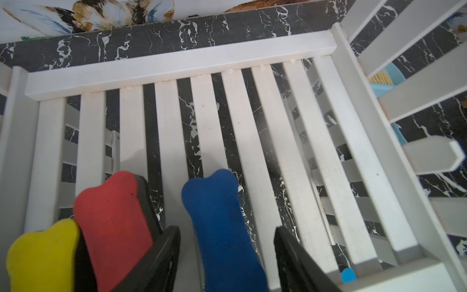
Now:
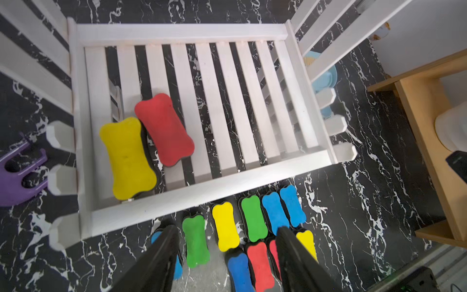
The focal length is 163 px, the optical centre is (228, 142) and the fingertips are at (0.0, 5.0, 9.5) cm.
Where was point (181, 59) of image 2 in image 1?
[167, 104]
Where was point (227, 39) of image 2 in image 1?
[239, 65]
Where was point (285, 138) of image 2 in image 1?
[346, 231]
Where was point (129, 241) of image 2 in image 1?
out of view
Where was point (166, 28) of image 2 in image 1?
[149, 62]
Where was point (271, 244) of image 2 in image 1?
out of view
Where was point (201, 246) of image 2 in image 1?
out of view
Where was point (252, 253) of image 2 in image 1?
out of view
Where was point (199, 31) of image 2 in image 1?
[196, 60]
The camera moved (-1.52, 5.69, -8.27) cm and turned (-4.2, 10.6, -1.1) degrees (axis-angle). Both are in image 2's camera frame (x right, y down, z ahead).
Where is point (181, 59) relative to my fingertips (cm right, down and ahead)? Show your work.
Same point in image 1: (167, 104)
Lens distortion: small
With the camera's turn undone = (167, 104) rotated by (4.2, -10.6, 1.1) degrees = (129, 85)
Parallax in x = 129 - 181 = -52 px
Pixels from centre = 129 - 228 = -99 px
Depth = (focal length * move right - pixels from centre * move ahead) / parallax = (163 * (-1.52) - (-99) * (-8.27)) / (-52) = (-247.76 - 818.73) / (-52) = -1066.49 / (-52) = 20.5 cm
Right of the camera ~ -6.0 cm
Down from the camera ~ -9.8 cm
From the fingertips = (right, down, depth) - fingertips = (-6.0, -9.8, 20.5) - (0.0, 5.0, 9.5) = (-6.0, -14.8, 11.0) cm
Would the fingertips close on that exact spot? no
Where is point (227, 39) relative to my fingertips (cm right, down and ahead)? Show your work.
Same point in image 1: (239, 65)
Lens distortion: small
With the camera's turn undone = (239, 65) rotated by (4.2, -10.6, 1.1) degrees = (210, 49)
Parallax in x = 210 - 227 = -17 px
Pixels from centre = 210 - 228 = -18 px
Depth = (focal length * move right - pixels from centre * move ahead) / parallax = (163 * (-1.52) - (-18) * (-8.27)) / (-17) = (-247.76 - 148.86) / (-17) = -396.62 / (-17) = 23.3 cm
Right of the camera ~ -0.1 cm
Down from the camera ~ -13.7 cm
From the fingertips = (right, down, depth) - fingertips = (-0.1, -13.7, 23.3) - (0.0, 5.0, 9.5) = (-0.1, -18.7, 13.8) cm
Would the fingertips close on that exact spot? no
